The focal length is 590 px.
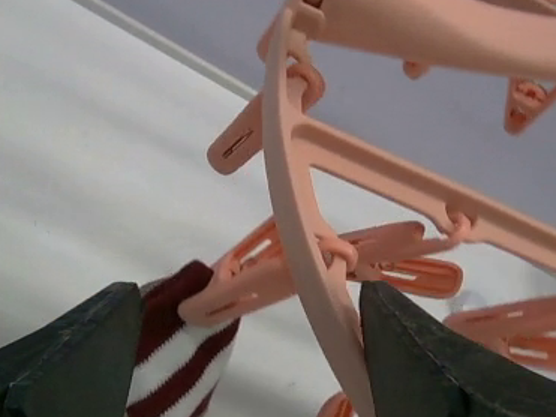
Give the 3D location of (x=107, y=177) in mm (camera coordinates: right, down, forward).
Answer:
(-150, -27, 514)

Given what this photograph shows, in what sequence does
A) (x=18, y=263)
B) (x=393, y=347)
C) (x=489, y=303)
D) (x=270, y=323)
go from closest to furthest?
1. (x=393, y=347)
2. (x=18, y=263)
3. (x=270, y=323)
4. (x=489, y=303)

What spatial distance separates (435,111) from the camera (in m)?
0.647

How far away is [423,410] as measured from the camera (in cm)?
9.3

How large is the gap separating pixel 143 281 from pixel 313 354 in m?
0.168

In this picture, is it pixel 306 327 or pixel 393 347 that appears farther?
pixel 306 327

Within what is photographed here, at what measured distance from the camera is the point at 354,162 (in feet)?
0.559

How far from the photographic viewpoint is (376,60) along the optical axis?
61.6 centimetres

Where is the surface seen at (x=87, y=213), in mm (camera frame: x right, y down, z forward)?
(-159, 5, 488)

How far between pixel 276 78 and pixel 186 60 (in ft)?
1.580

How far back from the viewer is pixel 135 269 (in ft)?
1.590

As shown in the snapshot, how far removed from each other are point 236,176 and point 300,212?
438 millimetres

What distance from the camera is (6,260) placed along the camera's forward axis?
17.20 inches

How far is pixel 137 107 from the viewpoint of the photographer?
567 mm

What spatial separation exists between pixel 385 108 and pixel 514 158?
159 millimetres

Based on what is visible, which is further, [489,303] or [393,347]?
[489,303]

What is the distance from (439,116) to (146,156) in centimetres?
32.3

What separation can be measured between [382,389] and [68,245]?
15.36 inches

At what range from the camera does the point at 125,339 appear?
0.138 meters

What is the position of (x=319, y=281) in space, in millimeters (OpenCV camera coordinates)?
(11, 18, 148)

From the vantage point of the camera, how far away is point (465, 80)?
61.1cm

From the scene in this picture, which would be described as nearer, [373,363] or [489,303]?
[373,363]

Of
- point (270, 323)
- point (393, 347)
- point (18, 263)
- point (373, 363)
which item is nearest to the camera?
point (393, 347)
